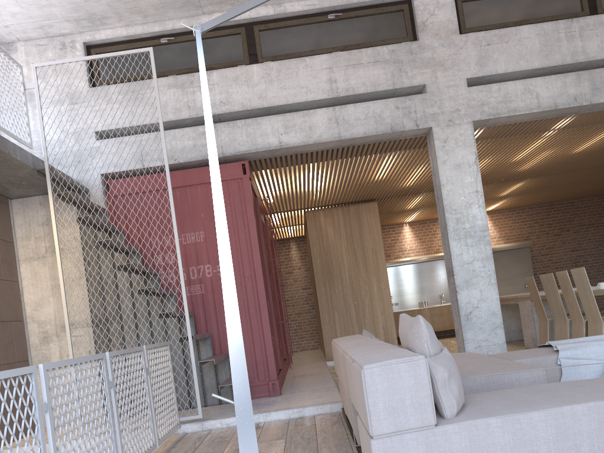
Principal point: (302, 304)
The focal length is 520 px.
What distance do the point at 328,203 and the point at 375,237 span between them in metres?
1.18

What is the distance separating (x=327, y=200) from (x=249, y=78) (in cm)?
377

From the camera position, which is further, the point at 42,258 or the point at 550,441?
the point at 42,258

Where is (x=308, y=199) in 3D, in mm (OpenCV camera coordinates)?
(118, -1988, 9816)

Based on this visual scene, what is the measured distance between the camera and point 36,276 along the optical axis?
665cm

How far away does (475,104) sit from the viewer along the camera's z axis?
6650 millimetres

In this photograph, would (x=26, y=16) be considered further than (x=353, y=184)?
No

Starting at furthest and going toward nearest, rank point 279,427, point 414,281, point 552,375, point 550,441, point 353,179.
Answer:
point 414,281 → point 353,179 → point 279,427 → point 552,375 → point 550,441

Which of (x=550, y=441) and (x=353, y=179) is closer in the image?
(x=550, y=441)

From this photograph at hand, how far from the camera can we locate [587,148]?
8905 mm

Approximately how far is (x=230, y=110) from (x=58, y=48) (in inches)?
94.0

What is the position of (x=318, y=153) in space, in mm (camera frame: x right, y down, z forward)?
(231, -2072, 7107)

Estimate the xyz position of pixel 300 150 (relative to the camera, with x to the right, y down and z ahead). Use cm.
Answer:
(-2, -204, 684)

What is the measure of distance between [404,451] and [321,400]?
10.9ft

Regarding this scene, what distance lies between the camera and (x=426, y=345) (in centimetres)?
285

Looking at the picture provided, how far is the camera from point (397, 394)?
2.55 m

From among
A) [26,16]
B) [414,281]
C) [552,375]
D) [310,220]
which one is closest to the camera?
[552,375]

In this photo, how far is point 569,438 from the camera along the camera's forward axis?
2549 mm

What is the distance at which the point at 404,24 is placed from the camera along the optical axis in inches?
267

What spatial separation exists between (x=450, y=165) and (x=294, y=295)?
326 inches

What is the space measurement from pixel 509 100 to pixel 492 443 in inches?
218

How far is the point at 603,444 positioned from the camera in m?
2.55

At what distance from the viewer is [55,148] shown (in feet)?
21.9
